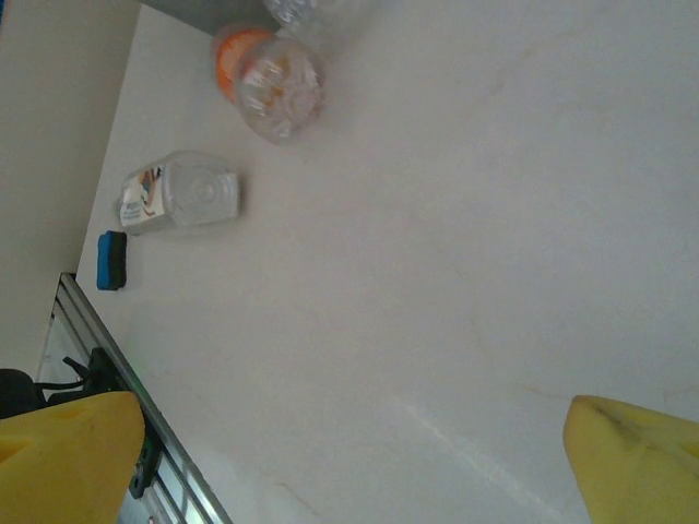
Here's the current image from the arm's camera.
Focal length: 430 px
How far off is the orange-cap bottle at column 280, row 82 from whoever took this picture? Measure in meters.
0.270 m from the camera.

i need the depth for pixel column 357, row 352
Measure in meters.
Around 0.267 m.

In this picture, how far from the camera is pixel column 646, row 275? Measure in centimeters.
Depth: 17.3 cm.

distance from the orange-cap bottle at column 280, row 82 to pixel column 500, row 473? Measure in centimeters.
Approximately 25.2 cm.

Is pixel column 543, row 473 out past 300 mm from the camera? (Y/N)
N

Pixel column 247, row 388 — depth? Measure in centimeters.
Around 33.7 cm.

